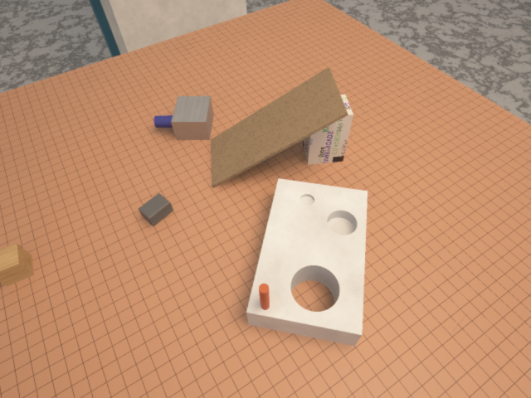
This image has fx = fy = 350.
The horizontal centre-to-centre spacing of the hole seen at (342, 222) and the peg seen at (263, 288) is 142mm.
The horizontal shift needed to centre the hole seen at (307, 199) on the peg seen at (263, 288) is 151mm.
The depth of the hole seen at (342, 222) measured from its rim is 17mm.
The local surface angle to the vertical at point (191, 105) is 90°.
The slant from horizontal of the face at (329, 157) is 90°.
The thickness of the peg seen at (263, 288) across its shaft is 10mm.
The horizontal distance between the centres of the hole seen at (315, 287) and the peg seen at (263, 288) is 59mm.
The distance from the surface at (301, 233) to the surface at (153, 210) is 206mm.
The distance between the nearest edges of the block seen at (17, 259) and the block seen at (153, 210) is 150mm.
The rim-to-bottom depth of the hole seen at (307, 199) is 5mm.
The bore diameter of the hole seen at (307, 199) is 19mm.
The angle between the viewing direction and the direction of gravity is 37°.
